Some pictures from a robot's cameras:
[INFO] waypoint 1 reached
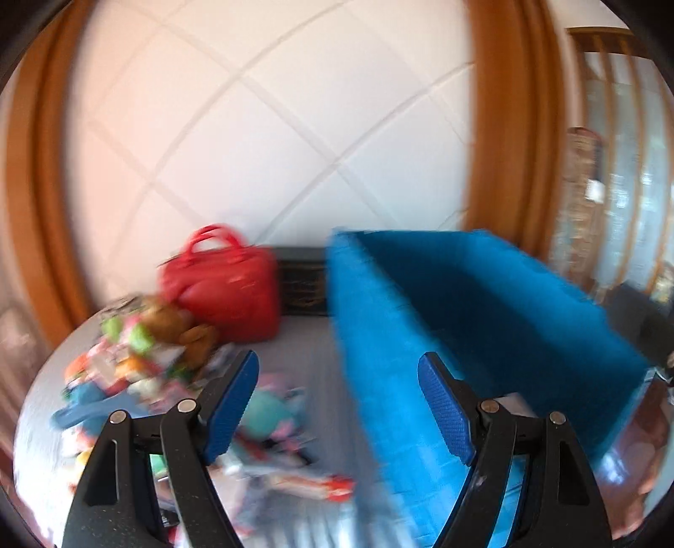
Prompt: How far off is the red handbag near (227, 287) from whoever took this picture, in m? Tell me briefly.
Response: It's about 0.512 m away.

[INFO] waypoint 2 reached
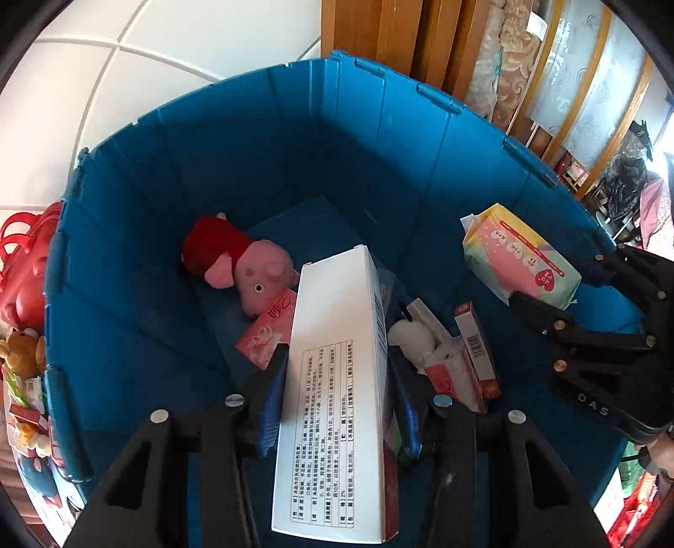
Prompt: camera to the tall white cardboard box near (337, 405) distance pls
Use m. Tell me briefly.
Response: Depth: 0.088 m.

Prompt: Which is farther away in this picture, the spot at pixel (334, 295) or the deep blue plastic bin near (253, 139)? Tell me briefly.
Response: The deep blue plastic bin near (253, 139) is further away.

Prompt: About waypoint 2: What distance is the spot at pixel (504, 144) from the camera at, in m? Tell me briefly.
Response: It's roughly 0.171 m from the lens.

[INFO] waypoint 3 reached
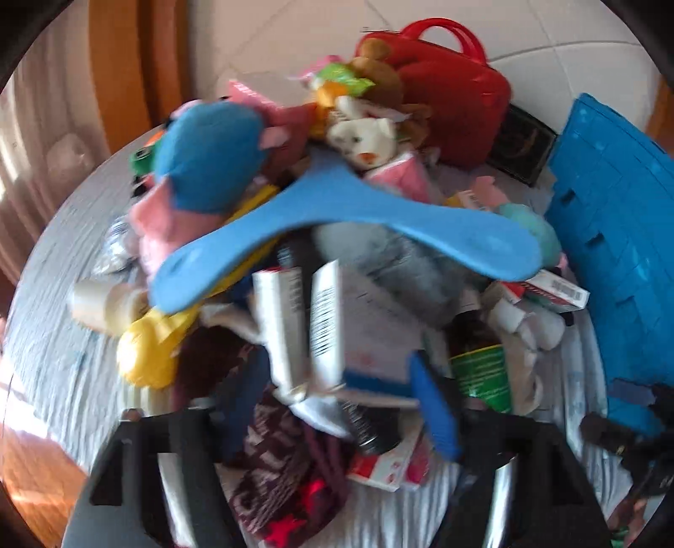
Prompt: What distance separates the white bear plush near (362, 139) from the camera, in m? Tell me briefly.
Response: It's 0.196 m away.

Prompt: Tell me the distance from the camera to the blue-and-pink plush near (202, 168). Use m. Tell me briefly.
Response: Close to 0.164 m.

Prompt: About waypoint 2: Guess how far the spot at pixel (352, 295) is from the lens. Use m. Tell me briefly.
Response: 0.124 m.

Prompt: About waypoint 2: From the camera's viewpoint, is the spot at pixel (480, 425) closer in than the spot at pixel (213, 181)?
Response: yes

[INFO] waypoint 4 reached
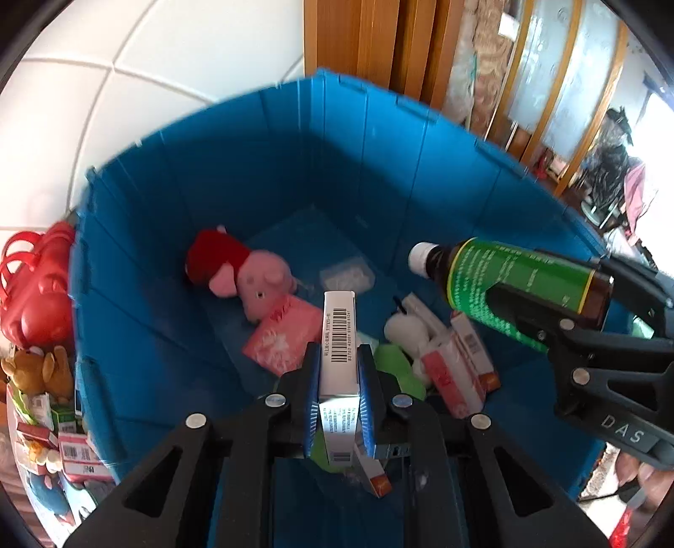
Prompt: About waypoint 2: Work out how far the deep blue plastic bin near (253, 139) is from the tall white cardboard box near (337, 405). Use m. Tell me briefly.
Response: My estimate is 0.369 m.

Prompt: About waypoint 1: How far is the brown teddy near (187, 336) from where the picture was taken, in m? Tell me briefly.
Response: I'd say 0.465 m.

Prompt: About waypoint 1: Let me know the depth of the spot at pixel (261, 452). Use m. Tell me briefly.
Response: It's 0.310 m away.

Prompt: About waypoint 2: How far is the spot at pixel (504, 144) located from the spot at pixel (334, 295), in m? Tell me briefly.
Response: About 0.204 m, straight-line.

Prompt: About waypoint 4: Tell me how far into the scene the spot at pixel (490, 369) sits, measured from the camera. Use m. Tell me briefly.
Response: Roughly 0.302 m.

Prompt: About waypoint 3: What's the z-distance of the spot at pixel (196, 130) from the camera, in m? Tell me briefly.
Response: Looks like 0.152 m.

